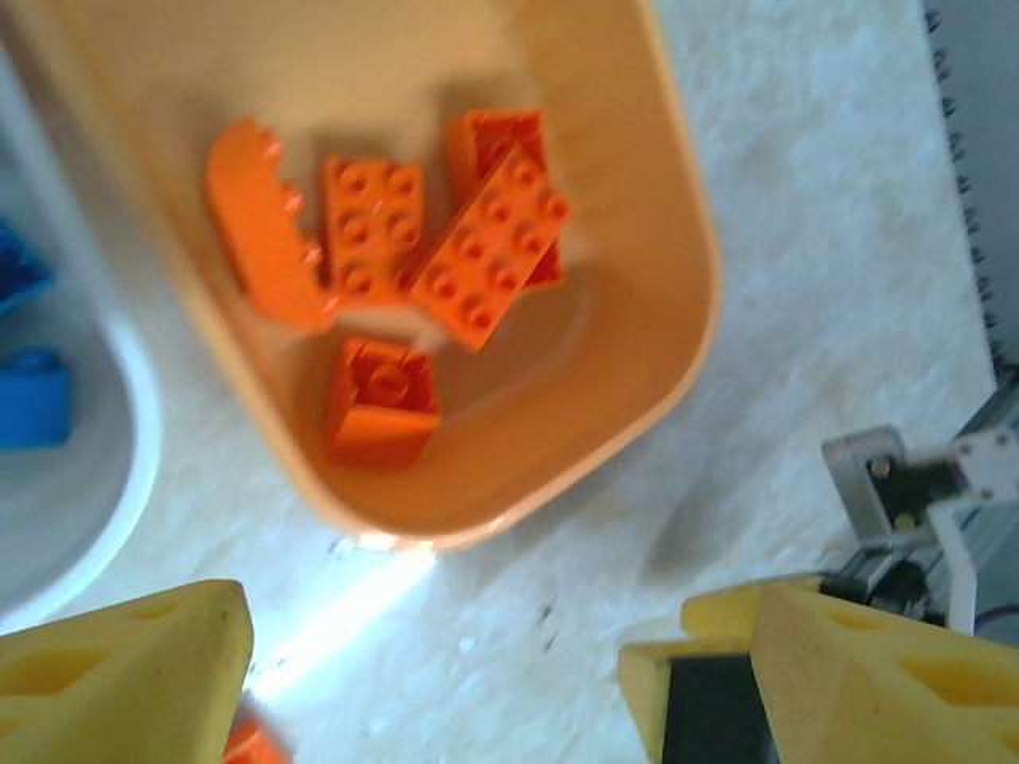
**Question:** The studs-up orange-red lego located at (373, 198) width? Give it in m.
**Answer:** 0.031 m wide.

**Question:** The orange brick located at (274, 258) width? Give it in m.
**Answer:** 0.021 m wide.

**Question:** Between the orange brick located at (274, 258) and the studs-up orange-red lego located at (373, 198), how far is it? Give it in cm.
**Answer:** My estimate is 4.1 cm.

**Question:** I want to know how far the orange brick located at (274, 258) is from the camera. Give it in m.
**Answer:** I'd estimate 0.182 m.

